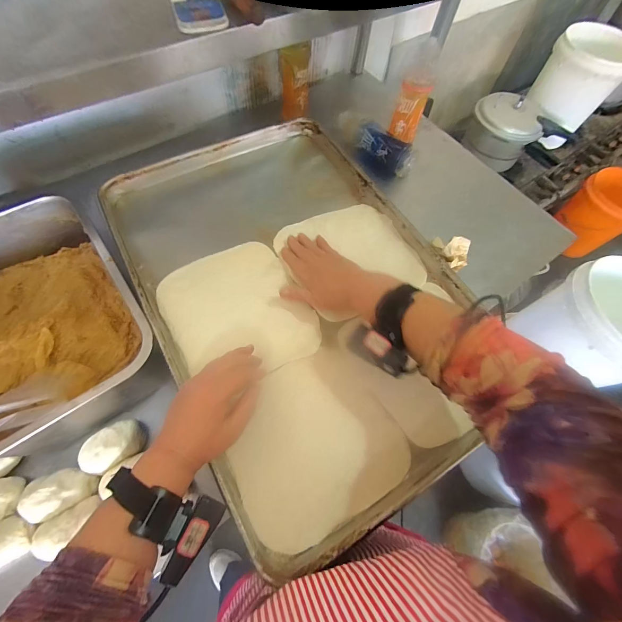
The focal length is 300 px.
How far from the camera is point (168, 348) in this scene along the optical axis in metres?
0.377

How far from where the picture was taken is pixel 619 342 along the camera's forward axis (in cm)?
66.6

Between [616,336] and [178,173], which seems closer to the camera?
[178,173]

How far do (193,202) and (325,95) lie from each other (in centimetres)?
70.9

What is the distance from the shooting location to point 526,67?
58.45 inches

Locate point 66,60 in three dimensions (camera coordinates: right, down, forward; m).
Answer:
(-0.328, -0.335, 0.406)

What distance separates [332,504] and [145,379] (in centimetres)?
34.8

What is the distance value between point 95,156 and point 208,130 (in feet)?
0.953

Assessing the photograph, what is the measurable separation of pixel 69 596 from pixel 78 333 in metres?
0.324

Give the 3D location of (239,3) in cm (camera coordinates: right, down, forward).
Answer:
(-10.1, -43.3, 42.7)

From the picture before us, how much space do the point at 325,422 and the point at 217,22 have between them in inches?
22.71

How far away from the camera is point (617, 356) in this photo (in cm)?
67.5

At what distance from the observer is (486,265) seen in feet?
2.083

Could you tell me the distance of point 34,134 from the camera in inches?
24.77

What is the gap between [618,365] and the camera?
67.0 cm

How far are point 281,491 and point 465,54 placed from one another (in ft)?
5.583

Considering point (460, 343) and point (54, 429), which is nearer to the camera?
point (460, 343)

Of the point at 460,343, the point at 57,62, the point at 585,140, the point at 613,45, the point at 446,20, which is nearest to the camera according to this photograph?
the point at 460,343

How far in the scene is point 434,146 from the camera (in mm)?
785

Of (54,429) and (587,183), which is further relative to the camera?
(587,183)

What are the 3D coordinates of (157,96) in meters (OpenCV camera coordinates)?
(-0.365, -0.509, 0.721)

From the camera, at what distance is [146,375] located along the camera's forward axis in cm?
49.3

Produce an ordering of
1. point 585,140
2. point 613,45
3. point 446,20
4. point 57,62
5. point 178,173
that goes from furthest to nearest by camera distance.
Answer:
point 585,140 > point 613,45 > point 446,20 > point 178,173 > point 57,62
